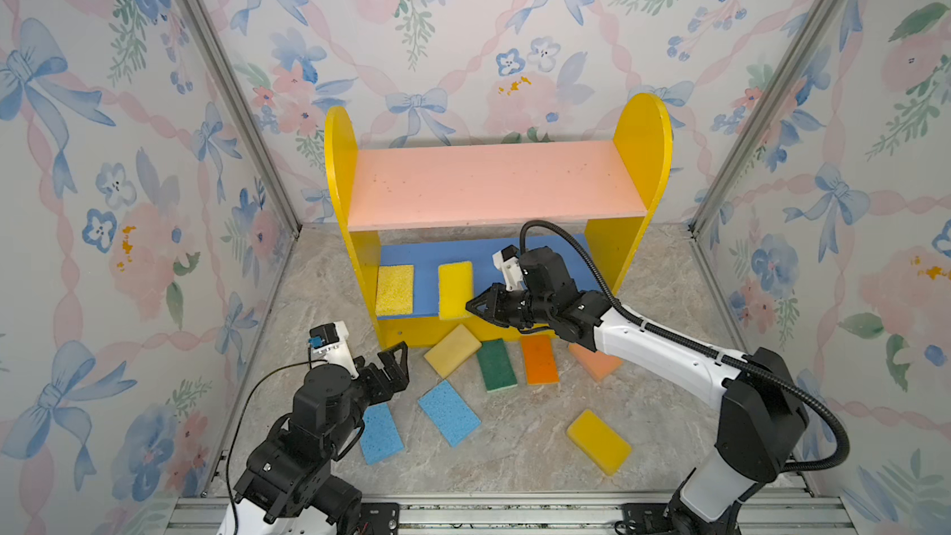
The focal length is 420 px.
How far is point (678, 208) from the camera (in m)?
1.231
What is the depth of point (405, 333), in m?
0.993
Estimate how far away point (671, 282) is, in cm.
110.8
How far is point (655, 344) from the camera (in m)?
0.535
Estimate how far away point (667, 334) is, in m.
0.537
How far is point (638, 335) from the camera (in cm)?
55.3
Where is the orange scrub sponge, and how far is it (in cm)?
(540, 355), 96.2 cm
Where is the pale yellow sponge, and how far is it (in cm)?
(459, 345), 96.1 cm
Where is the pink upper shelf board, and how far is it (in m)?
(596, 190), 0.886 m
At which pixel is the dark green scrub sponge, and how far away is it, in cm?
(493, 359), 94.6 cm
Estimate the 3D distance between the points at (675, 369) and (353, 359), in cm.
49.8
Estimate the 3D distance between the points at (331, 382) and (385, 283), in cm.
39.9
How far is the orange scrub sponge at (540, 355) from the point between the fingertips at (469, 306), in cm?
25.1
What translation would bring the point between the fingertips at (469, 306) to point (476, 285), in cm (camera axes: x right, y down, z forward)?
1.4, -4.0, 1.8
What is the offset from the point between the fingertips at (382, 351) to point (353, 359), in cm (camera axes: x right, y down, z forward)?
-4.8, 1.3, -0.8
